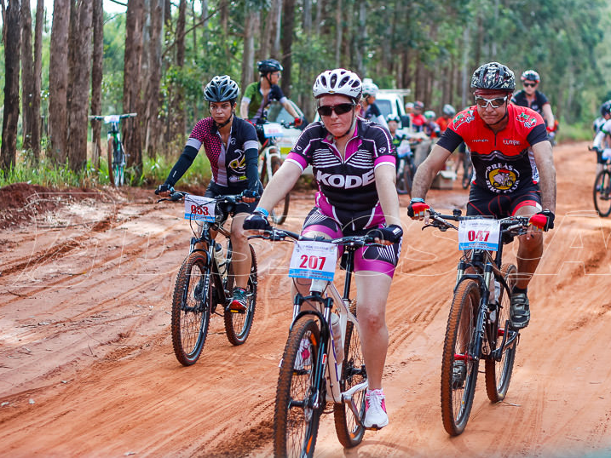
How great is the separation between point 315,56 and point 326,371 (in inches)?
985

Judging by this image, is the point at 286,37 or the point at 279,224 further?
the point at 286,37

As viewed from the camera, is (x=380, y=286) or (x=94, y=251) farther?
(x=94, y=251)

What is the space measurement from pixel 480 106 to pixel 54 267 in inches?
220

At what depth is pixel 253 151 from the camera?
6782 mm

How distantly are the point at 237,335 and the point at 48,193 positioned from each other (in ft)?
21.8

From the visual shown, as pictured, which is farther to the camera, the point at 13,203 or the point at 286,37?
the point at 286,37

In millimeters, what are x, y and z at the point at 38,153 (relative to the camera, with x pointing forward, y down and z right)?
(15658, -1398, -4930)

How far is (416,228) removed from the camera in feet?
43.2

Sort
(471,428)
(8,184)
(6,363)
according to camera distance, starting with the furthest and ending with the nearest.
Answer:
(8,184), (6,363), (471,428)

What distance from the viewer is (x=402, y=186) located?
18.9 m

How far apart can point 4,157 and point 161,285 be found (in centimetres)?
952

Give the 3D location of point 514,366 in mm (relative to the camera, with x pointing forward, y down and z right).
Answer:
(6601, 1091, 1656)

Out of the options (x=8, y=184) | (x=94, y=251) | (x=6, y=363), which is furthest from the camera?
(x=8, y=184)

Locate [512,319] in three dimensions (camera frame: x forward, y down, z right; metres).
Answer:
(5.77, 0.63, 1.44)

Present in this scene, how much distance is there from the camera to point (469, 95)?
59386 mm

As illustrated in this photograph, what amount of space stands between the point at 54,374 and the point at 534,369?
3.61 m

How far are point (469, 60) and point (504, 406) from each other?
5672cm

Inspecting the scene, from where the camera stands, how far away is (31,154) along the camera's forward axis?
1500 centimetres

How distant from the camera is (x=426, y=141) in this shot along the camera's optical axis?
66.2 feet

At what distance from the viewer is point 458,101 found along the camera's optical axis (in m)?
55.9

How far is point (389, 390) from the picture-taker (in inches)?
233

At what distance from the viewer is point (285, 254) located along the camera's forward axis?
1109 cm
